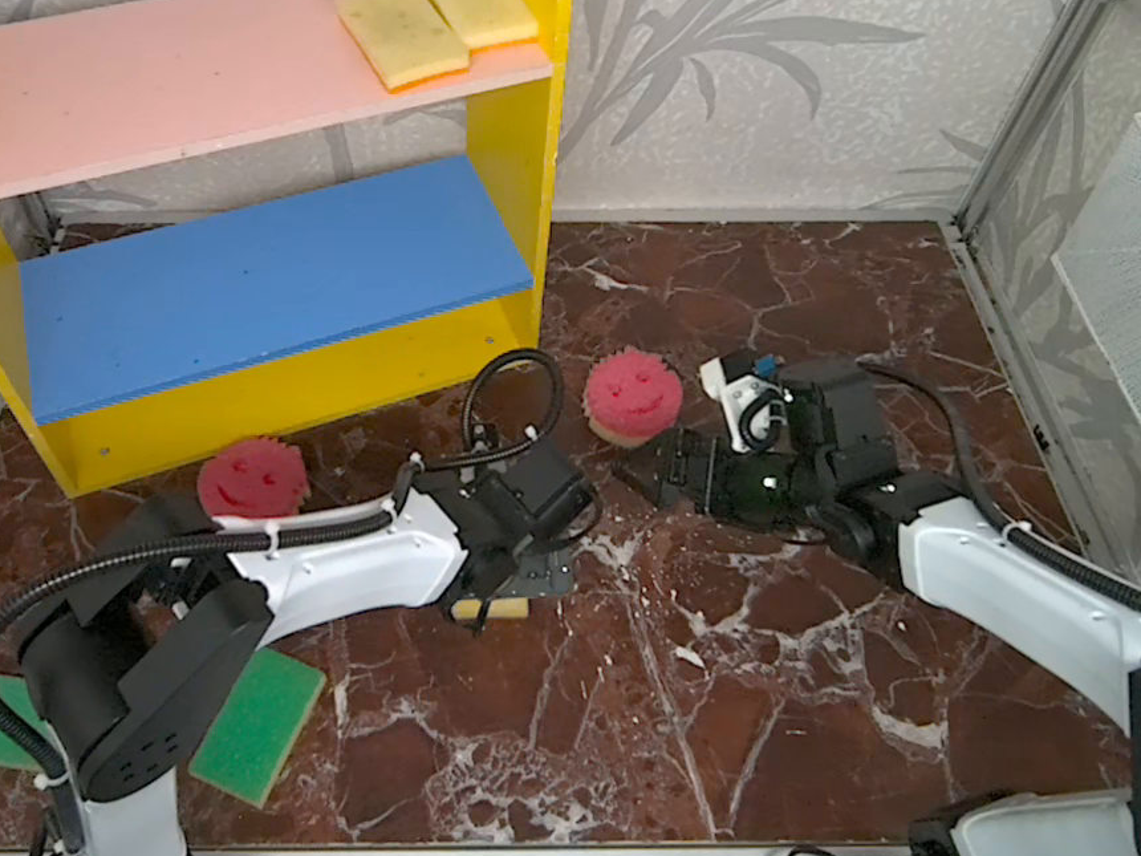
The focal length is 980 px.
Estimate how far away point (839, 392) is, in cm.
69.5
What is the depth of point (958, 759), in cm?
83.6
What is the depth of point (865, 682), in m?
0.873
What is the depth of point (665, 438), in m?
0.794
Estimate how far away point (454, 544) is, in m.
0.620
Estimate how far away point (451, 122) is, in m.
1.174
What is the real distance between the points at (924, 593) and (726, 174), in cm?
71.4
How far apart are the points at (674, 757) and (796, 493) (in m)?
0.269
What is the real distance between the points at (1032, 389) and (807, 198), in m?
0.348
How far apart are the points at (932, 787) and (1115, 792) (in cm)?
31.5
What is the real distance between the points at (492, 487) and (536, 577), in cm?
13.8
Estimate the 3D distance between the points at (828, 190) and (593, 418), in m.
0.489
